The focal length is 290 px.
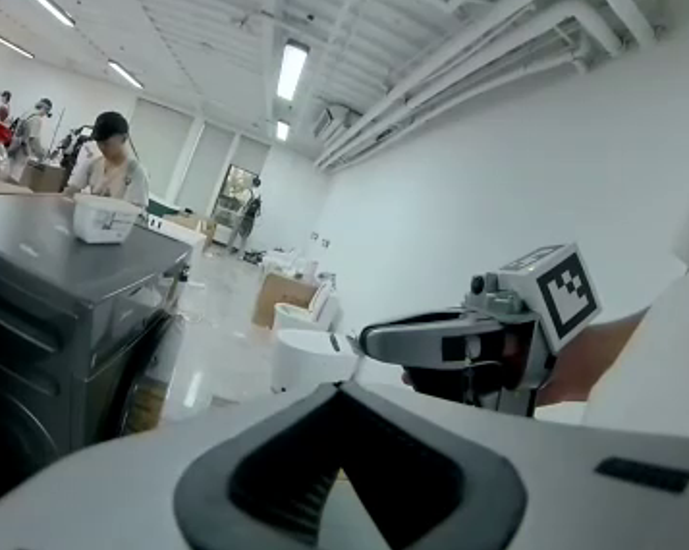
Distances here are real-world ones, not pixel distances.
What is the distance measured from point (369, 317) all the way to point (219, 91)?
4.20 metres

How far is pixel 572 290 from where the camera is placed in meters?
0.20

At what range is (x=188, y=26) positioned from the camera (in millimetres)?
2239

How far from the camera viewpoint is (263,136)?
4358 millimetres

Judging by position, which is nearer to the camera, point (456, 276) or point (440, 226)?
point (456, 276)

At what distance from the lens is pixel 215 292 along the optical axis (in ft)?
11.63

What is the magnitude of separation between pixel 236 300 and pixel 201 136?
278.9 cm

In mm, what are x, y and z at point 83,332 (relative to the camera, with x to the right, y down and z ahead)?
(-379, 98, 339)

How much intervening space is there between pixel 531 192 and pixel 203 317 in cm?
294.3

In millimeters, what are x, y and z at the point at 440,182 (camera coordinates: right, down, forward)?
(713, -665, 1995)

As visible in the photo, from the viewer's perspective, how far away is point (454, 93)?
5.868 ft

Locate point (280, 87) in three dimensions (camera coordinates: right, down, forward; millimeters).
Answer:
(-663, -1949, 2601)

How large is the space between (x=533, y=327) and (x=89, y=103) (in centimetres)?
631.9

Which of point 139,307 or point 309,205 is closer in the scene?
point 139,307

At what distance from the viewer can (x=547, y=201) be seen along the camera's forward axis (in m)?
1.11

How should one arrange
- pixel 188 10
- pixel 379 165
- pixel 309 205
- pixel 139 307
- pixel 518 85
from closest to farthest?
pixel 139 307 → pixel 518 85 → pixel 188 10 → pixel 379 165 → pixel 309 205

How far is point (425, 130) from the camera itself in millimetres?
2448

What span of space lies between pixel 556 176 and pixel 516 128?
48.3cm

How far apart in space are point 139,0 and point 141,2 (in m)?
0.05

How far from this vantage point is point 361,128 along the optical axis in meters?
3.00

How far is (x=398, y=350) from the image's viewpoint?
211mm

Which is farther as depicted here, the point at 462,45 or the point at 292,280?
the point at 292,280

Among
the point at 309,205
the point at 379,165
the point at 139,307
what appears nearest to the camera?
the point at 139,307
